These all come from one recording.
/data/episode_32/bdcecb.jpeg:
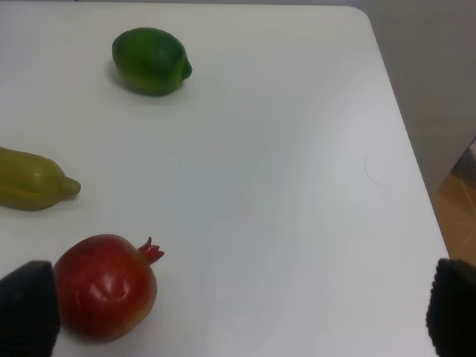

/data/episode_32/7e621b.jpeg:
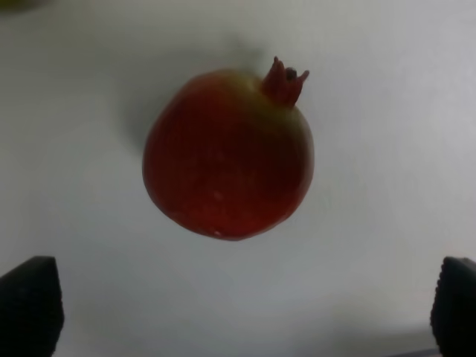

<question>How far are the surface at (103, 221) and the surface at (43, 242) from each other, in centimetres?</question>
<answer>3.9</answer>
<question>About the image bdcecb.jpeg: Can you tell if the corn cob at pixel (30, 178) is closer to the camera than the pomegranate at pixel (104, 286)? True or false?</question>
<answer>False.</answer>
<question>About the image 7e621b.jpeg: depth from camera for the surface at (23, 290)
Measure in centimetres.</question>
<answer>9.9</answer>
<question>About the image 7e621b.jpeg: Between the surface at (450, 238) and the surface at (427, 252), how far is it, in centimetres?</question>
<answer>1.4</answer>
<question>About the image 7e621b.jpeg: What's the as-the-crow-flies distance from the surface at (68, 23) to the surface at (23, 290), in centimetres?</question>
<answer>17.1</answer>
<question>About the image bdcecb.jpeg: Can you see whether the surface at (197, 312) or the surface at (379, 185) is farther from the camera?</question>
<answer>surface at (379, 185)</answer>
